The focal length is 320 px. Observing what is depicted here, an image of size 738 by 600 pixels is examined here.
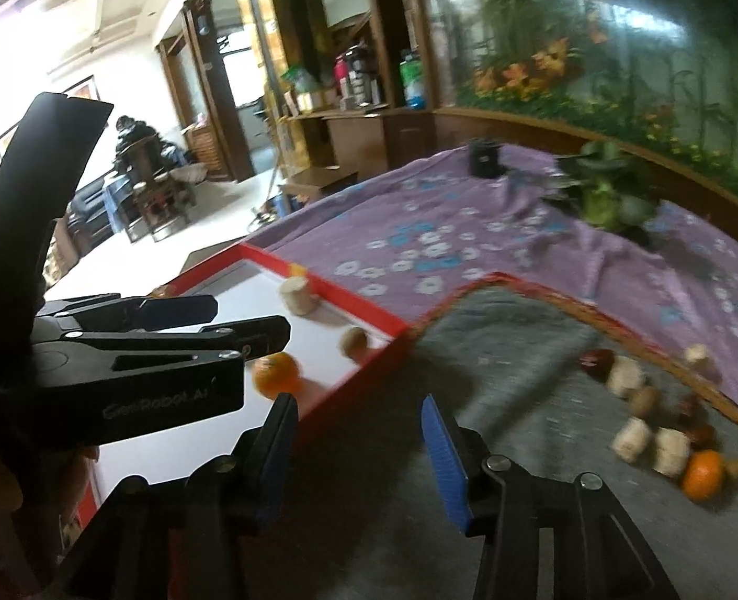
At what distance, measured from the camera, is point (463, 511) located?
6.4 cm

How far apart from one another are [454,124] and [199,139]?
365.2 centimetres

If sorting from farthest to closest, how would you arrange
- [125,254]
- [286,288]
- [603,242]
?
[125,254] > [603,242] > [286,288]

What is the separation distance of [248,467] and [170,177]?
3.28 m

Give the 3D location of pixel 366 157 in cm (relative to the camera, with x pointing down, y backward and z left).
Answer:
(-75.6, -159.4, 0.5)

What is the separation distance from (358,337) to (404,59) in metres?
1.55

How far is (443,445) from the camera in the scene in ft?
0.29

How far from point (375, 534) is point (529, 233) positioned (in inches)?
13.88

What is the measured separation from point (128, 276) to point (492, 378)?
2.85 meters

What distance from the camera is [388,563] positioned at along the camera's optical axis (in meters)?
0.13

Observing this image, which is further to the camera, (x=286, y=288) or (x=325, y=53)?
(x=325, y=53)

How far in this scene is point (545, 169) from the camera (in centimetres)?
52.0

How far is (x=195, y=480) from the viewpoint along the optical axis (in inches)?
2.42

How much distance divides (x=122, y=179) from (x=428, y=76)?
10.017 ft

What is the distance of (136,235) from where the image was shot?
9.327 feet

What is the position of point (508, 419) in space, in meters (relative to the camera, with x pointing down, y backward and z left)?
(0.074, -0.182, -0.090)

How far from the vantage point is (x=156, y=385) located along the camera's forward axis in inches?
2.84

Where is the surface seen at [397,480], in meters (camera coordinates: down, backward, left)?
(0.102, -0.162, -0.017)

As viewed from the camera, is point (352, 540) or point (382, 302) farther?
point (382, 302)

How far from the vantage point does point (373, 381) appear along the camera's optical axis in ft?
0.70

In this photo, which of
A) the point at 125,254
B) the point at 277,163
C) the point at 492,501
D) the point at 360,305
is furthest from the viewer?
the point at 125,254

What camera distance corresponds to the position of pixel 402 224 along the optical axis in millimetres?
405

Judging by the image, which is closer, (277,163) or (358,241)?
(358,241)
